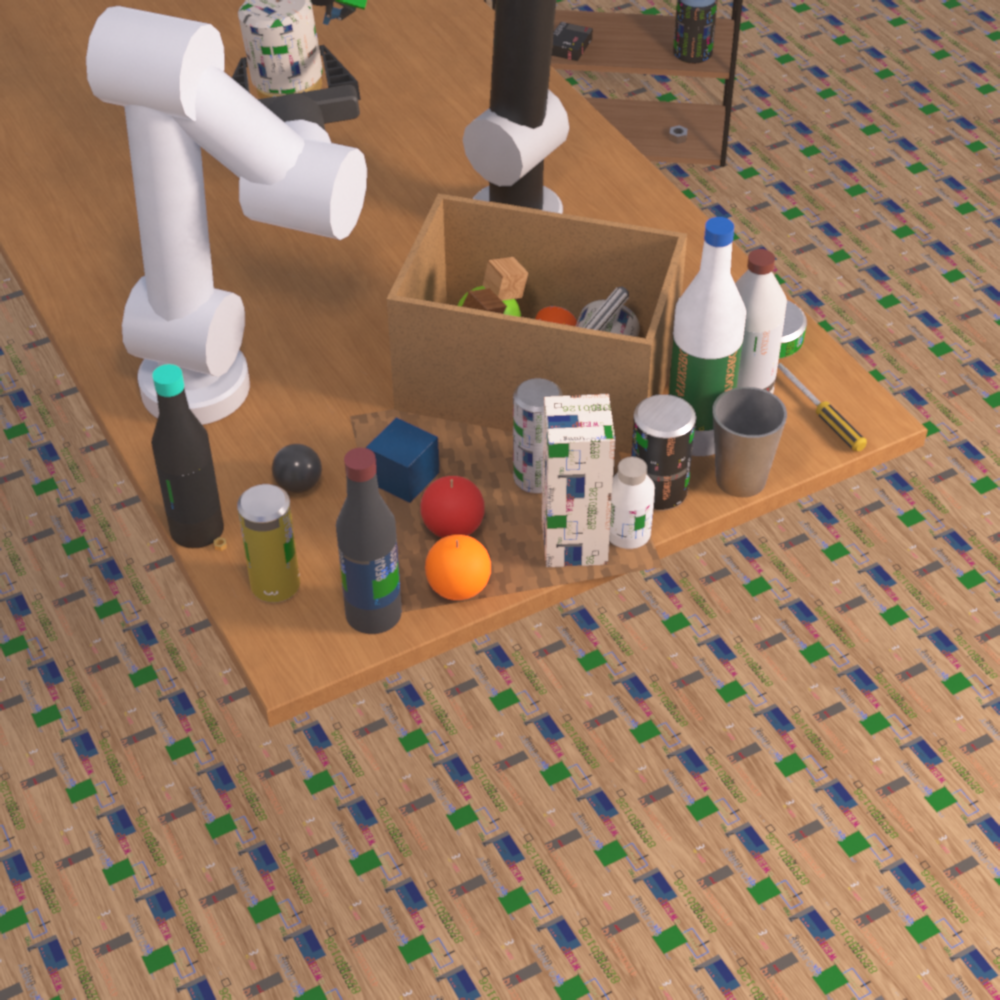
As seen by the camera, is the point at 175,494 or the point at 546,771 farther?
the point at 546,771

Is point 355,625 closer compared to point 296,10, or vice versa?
point 355,625

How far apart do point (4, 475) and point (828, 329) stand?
1654 mm

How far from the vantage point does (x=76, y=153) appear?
2433mm

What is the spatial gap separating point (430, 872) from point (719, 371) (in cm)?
111.9

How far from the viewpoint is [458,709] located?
2.926 meters

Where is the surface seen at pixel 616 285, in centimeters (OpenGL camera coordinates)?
(13.9, 25.6, -210.0)

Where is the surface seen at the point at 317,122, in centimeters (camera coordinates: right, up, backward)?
(-20.2, 41.8, -194.4)

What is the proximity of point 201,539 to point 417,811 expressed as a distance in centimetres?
100.1

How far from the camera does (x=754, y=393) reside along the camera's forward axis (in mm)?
1943

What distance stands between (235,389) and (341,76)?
0.382 m

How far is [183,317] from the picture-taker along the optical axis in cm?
197.3

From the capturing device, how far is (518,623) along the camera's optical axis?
3052 mm

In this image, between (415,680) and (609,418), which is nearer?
(609,418)

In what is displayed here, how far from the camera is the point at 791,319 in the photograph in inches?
83.81

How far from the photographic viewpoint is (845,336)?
356.6cm

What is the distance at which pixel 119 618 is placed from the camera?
3.065 m
